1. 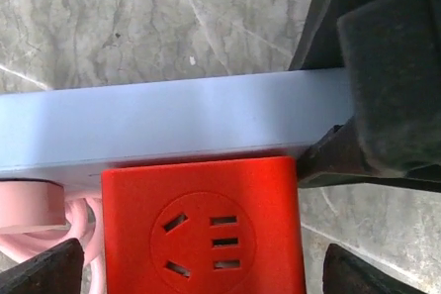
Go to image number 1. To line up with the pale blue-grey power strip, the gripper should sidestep left.
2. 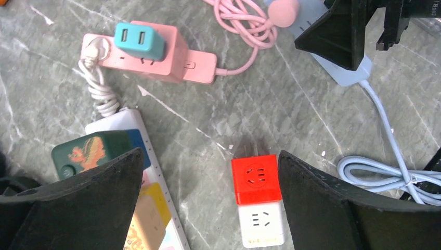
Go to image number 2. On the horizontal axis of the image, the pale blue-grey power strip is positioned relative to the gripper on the right.
